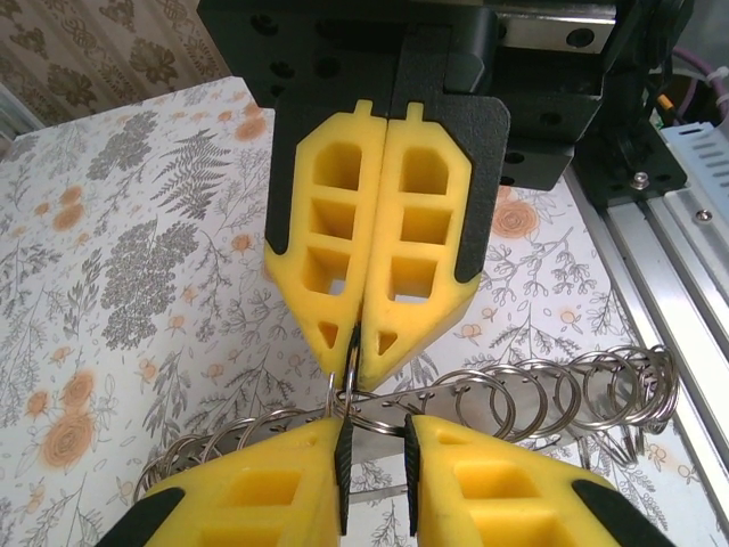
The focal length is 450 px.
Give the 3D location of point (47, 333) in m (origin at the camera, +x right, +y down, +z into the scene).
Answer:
(-0.309, 0.057, 0.422)

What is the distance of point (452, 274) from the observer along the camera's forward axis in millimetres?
97

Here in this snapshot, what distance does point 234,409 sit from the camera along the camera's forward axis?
0.331 meters

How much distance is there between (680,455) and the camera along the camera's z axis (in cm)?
25.0

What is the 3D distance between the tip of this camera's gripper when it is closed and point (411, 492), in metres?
0.014

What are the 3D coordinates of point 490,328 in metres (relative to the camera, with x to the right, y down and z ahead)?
(0.088, 0.039, 0.319)

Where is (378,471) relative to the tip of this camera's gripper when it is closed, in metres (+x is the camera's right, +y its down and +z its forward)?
(0.005, 0.092, 0.190)

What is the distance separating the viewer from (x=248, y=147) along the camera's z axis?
509 millimetres

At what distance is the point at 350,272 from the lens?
0.100m

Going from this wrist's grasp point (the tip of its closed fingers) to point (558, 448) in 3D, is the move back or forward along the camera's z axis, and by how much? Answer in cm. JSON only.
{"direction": "forward", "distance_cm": 17.0}

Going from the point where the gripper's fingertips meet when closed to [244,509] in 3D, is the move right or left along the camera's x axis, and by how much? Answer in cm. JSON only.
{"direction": "left", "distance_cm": 1.8}

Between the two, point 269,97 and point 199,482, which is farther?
point 269,97

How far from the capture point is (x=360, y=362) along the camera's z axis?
10.2 cm

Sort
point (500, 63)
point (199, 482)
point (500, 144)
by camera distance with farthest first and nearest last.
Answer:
1. point (500, 63)
2. point (500, 144)
3. point (199, 482)

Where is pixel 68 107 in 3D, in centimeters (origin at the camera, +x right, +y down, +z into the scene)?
(-47.9, -26.6, 70.2)

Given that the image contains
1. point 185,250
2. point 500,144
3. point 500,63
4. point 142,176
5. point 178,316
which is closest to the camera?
point 500,144

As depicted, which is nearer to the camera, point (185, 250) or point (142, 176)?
point (185, 250)

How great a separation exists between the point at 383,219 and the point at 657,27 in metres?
0.302

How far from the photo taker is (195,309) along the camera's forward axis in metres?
0.394

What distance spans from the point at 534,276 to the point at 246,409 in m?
0.237

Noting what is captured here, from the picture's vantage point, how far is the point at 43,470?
0.341m

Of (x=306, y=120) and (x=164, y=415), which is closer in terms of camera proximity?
(x=306, y=120)

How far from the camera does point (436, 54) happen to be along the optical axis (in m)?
0.094

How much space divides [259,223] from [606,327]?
0.313 meters

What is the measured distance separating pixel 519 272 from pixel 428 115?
26.5 cm

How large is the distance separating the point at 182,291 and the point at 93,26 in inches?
17.78

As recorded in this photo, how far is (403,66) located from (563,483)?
8.4 cm
